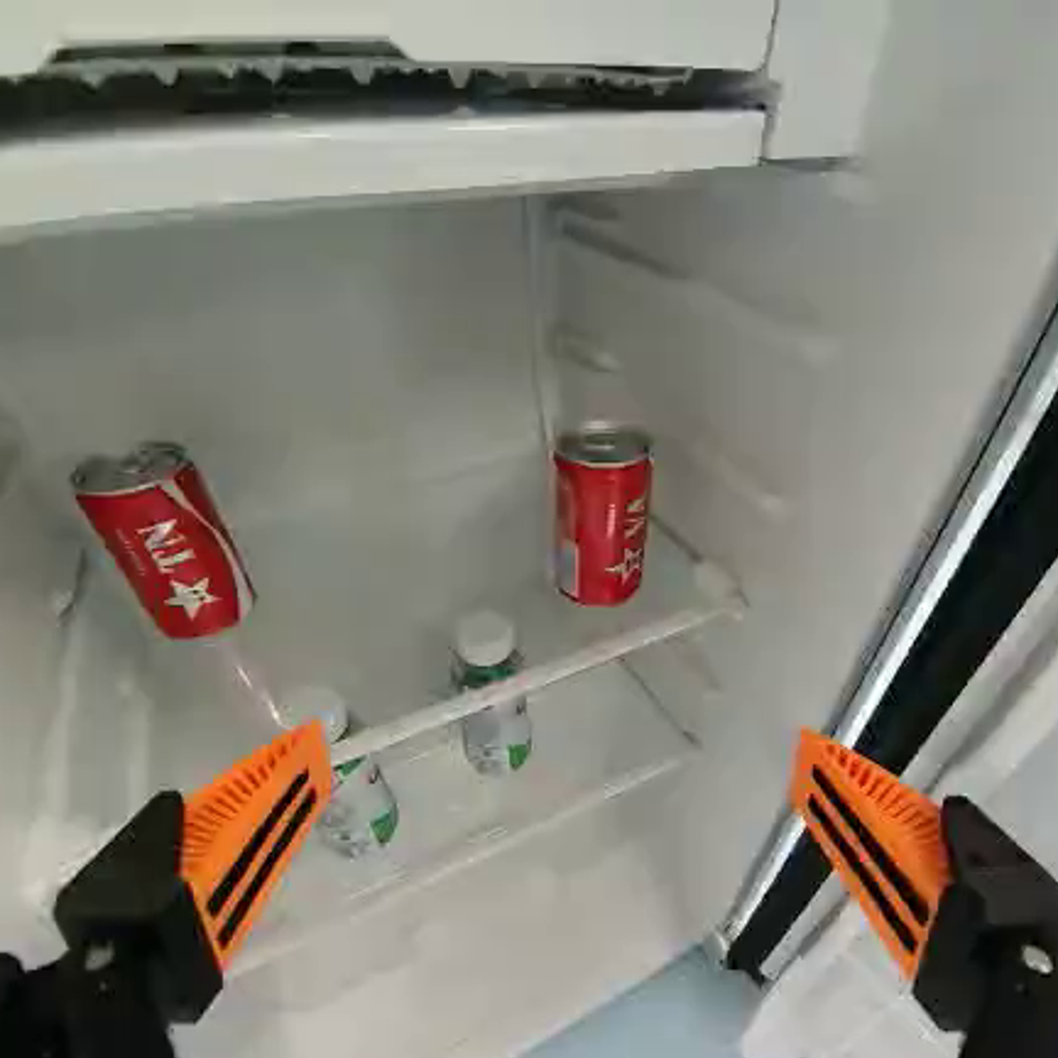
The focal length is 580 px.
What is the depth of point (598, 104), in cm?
18.8
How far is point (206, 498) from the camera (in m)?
0.324
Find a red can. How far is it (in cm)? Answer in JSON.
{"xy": [145, 500], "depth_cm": 29.4}
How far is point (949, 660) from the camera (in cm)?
27.6
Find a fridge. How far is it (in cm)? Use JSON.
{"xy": [346, 251], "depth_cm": 40.5}
